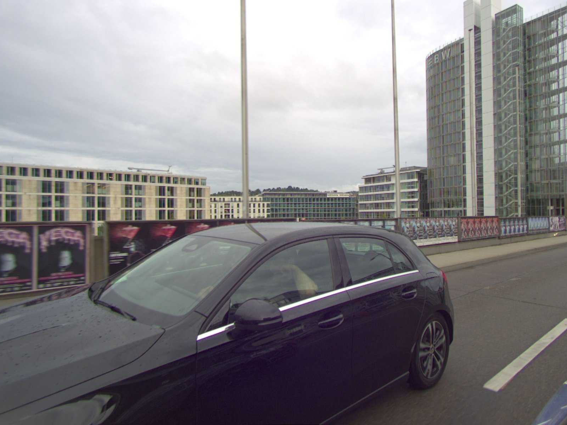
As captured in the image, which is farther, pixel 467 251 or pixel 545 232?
pixel 545 232

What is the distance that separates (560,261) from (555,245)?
6.12m

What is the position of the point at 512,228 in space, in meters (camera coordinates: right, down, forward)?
(10.64, 0.71, 16.07)

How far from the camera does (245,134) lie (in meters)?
7.41

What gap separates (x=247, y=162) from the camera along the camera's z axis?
293 inches

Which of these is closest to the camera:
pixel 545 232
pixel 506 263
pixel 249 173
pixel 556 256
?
pixel 249 173

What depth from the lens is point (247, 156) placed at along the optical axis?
7447 mm

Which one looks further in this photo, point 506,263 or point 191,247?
point 506,263

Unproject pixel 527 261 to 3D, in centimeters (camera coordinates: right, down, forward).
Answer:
(749, 143, 1064)

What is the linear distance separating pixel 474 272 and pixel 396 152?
4306 millimetres

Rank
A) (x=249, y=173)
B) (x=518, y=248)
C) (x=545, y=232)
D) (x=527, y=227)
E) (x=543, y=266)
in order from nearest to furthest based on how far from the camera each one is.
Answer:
1. (x=249, y=173)
2. (x=543, y=266)
3. (x=518, y=248)
4. (x=527, y=227)
5. (x=545, y=232)

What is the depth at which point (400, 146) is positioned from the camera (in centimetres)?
1115

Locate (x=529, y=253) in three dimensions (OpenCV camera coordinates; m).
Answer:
(8.99, 1.42, 12.62)

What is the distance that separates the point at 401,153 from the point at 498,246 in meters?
6.34

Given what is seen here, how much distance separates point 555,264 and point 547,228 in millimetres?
11984

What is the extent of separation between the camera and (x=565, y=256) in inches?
457

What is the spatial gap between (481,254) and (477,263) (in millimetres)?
1216

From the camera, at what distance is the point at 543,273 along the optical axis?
27.6 ft

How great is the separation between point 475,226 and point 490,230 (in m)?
1.44

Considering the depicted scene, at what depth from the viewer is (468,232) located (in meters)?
13.0

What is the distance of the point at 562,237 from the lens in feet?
60.1

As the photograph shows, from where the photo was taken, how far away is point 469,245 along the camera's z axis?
520 inches

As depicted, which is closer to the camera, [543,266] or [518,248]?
[543,266]
